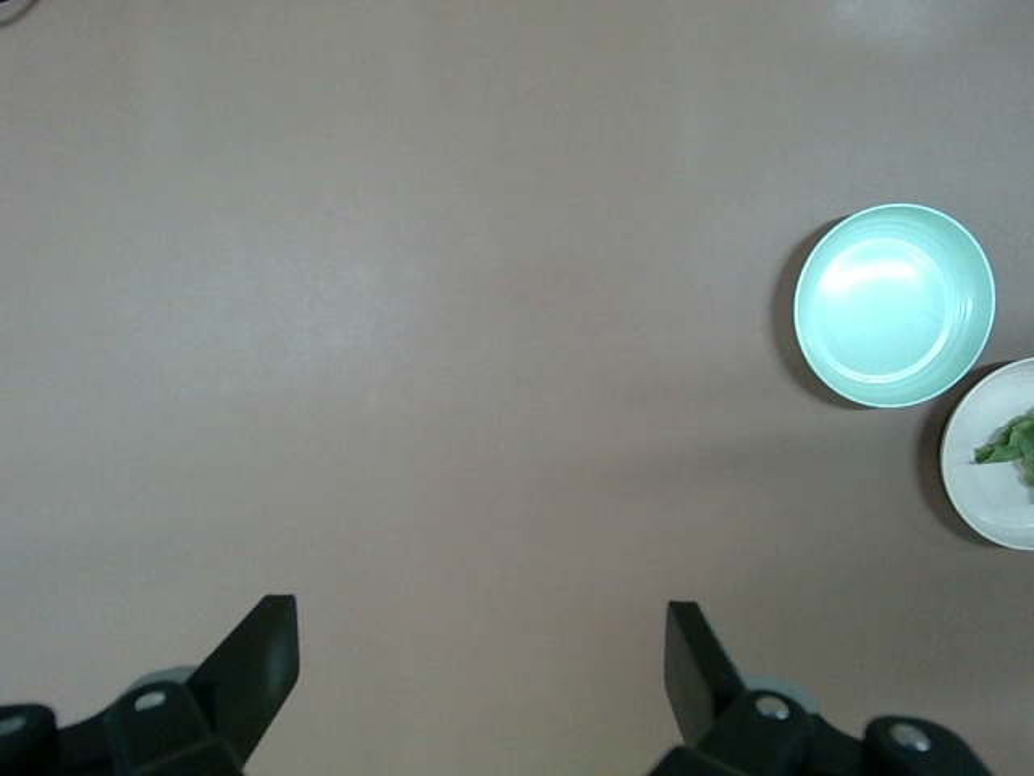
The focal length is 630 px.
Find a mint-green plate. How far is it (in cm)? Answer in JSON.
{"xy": [895, 286], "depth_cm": 62.3}
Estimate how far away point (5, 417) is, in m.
0.644
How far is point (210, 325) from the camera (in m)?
0.634
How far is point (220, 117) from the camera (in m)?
0.613
